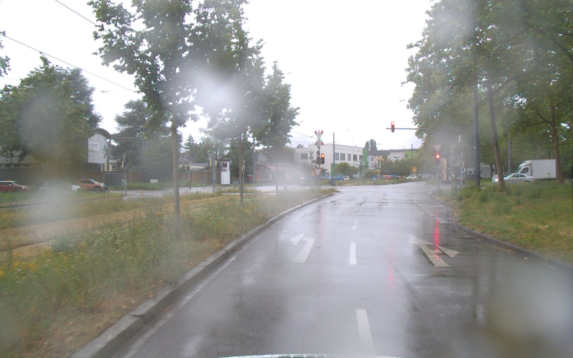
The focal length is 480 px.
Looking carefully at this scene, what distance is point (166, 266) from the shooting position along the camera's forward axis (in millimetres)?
6362

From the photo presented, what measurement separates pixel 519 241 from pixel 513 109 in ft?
104

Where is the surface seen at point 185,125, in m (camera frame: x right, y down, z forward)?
(-2.33, -1.06, 10.63)

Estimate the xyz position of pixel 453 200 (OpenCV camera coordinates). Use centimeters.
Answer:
(895, 130, 2660)

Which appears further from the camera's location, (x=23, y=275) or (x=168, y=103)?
(x=168, y=103)

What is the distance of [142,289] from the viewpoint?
6013mm

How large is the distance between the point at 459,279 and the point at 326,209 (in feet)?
97.5

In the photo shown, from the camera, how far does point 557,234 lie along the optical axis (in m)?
10.8

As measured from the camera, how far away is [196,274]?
689cm

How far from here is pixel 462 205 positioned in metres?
21.5

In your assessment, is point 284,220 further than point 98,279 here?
Yes

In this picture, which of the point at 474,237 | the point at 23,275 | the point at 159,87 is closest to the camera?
the point at 23,275

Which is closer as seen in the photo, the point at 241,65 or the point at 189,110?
the point at 189,110

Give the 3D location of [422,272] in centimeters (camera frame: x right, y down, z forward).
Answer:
(212, 148, 778)

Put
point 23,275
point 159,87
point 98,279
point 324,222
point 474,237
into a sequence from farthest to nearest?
point 324,222 → point 474,237 → point 159,87 → point 98,279 → point 23,275

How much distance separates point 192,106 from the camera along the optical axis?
1049 centimetres

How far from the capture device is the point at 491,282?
7.10m

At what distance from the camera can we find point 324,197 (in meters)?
34.0

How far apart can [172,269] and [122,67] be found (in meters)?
4.94

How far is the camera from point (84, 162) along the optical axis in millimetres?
79091

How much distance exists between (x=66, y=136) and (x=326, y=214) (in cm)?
2037

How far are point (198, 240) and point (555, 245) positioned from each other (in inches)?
280

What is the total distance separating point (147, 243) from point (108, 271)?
1.41m
